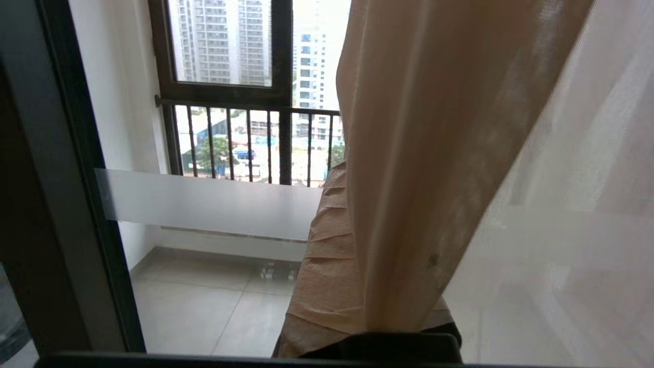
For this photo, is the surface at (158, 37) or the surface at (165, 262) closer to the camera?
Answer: The nearer one is the surface at (158, 37).
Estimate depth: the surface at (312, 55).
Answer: Estimated at 1.72 meters.
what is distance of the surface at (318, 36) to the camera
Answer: I'd estimate 1.68 meters.
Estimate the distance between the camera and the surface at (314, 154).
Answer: It's 1.91 meters away.
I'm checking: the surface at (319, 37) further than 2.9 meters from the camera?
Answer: No.
